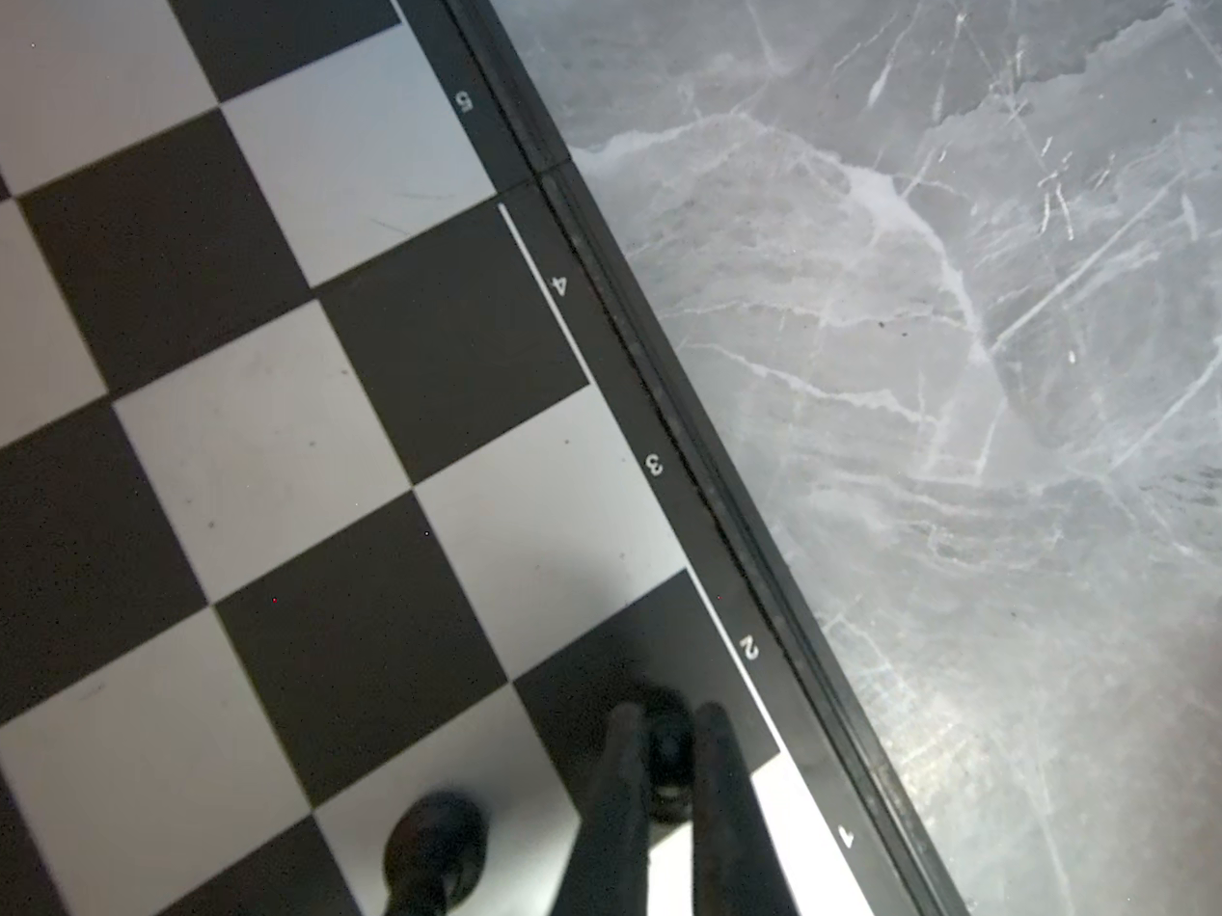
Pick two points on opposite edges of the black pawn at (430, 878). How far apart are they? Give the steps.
True size: about 1.4 cm
Opposite edges: (384, 874), (476, 883)
Size in pixels = sqrt((476 - 384)^2 + (883 - 874)^2) = 92 px
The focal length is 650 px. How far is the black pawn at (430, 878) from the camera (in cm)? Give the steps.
Depth = focal length * true size / size in pixels = 650 * 1.4 / 92 = 9.9 cm
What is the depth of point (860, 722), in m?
0.119
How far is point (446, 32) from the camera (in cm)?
12.4
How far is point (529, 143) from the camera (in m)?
0.122
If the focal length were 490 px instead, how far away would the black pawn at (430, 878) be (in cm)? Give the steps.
Depth = focal length * true size / size in pixels = 490 * 1.4 / 92 = 7.5 cm
